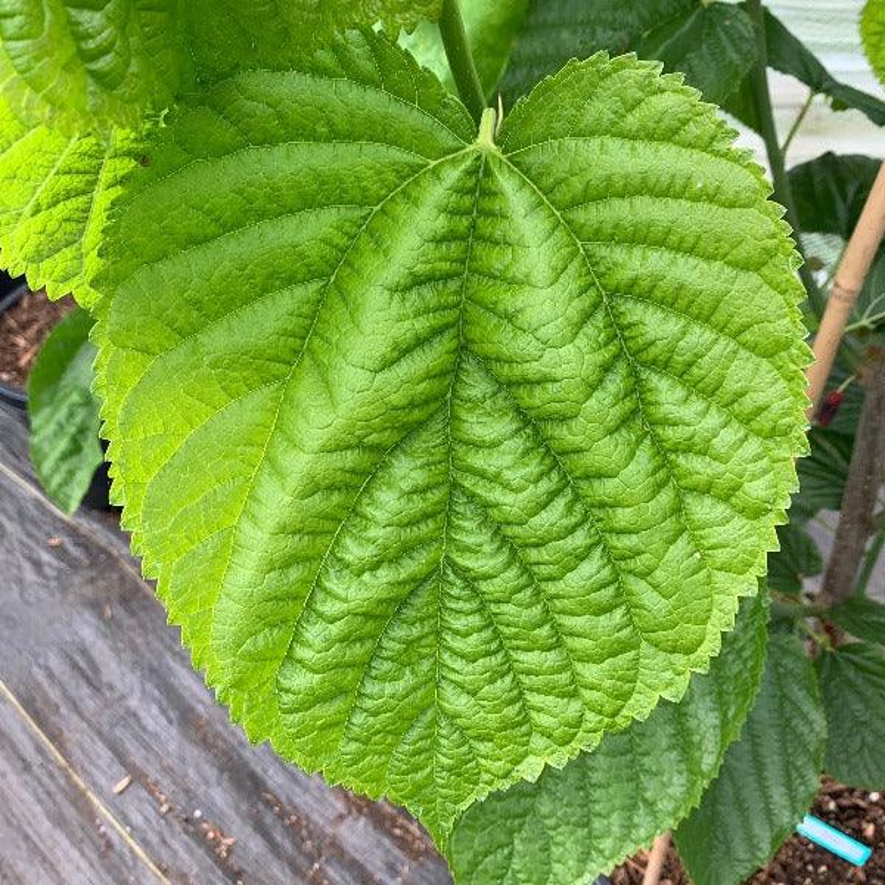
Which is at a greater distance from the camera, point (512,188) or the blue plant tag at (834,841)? the blue plant tag at (834,841)
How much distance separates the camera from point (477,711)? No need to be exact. 737 millimetres
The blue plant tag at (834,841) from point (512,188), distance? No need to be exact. 659 millimetres
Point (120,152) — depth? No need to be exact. 731 millimetres
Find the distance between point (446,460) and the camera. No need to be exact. 721 millimetres
